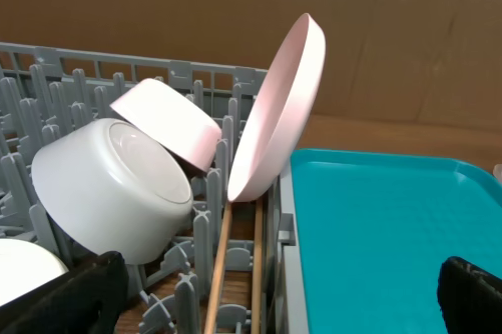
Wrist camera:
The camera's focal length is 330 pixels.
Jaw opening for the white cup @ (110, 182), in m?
~0.101 m.

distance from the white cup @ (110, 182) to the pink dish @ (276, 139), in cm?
~10.8 cm.

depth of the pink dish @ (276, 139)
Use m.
~0.224 m.

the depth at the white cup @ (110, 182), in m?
~0.201 m.

